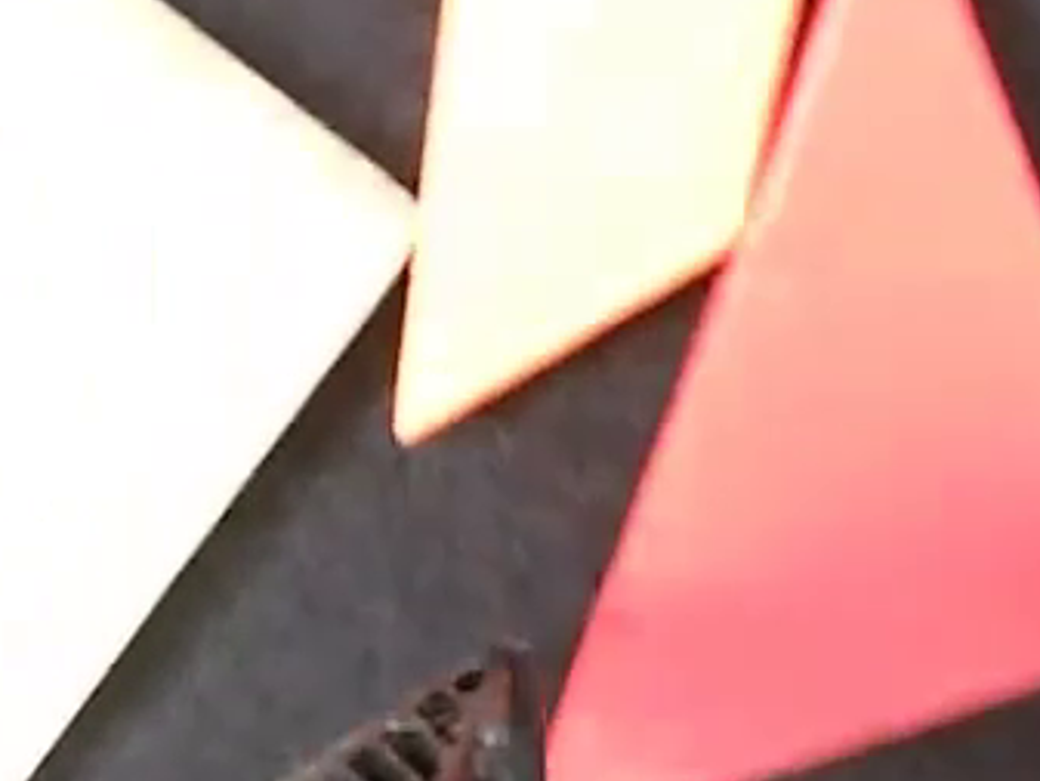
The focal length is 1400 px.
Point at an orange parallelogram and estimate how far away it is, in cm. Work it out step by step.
Position in the image: (600, 75)
Opposite edges: (429, 88), (766, 129)
Apparent size = √((766 − 429)² + (129 − 88)²) = 339 px
Actual size ≈ 2.7 cm
Depth = focal length × actual size / apparent size = 1400 × 2.7 / 339 = 11.2 cm
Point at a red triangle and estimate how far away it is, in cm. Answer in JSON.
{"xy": [881, 458], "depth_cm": 12.5}
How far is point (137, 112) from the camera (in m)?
0.12
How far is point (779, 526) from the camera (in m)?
0.13
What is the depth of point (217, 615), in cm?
14.3
